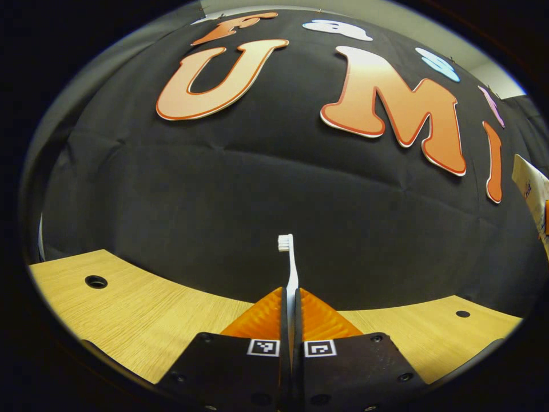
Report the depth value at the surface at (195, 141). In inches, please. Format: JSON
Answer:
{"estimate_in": 12.4}
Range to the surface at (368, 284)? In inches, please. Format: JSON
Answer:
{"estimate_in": 12.1}
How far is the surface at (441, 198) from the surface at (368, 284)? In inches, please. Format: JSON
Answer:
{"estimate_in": 10.9}
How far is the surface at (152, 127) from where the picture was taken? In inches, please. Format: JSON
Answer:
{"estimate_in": 12.7}
